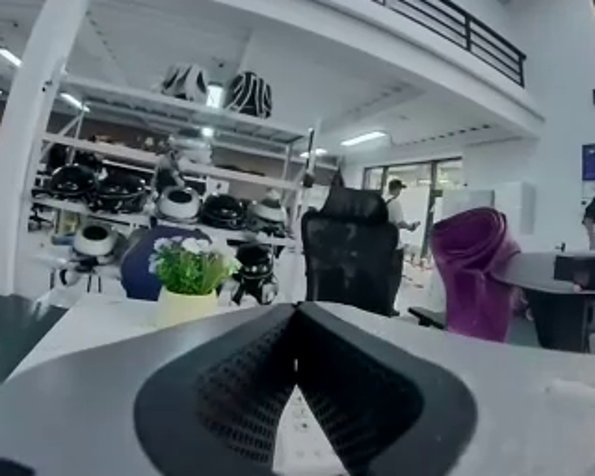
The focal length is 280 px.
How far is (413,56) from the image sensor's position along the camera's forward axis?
80.35 inches

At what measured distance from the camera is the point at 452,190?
12.937ft

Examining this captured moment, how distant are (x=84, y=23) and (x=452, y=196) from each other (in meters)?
5.370

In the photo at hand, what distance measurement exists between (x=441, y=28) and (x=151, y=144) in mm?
6015

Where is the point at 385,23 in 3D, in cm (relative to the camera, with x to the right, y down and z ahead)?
(75.5, -172.5, 180.6)

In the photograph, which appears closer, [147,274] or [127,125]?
[147,274]

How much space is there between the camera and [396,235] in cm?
142.1

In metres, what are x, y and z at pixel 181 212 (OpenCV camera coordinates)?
(-0.786, -0.147, 1.836)

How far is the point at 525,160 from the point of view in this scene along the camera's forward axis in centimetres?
313.6

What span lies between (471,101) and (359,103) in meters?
1.592

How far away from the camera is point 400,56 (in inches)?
78.63

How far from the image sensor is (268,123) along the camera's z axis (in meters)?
1.880

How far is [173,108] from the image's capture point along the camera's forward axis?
6.114 ft

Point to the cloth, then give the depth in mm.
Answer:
(473, 268), 226 mm

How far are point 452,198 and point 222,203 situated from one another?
3480mm

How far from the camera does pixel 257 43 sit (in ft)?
7.283

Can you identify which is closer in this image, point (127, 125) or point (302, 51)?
point (302, 51)

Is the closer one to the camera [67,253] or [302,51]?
[67,253]
